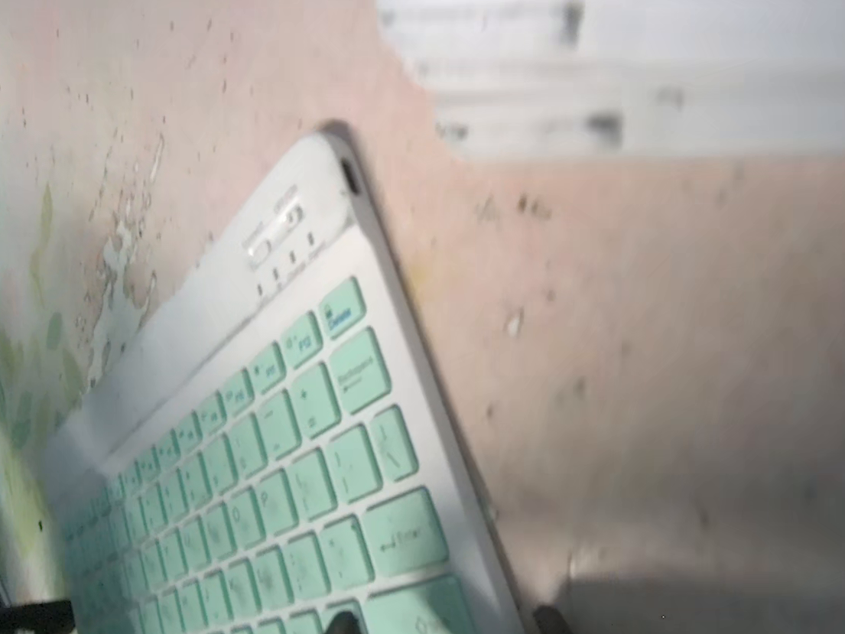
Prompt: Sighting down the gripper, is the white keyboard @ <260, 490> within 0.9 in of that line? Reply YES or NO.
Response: NO.

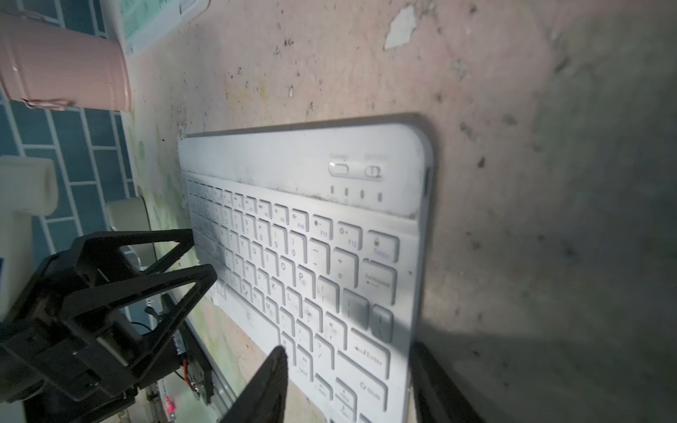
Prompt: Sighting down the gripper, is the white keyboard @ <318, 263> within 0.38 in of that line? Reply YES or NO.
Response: NO.

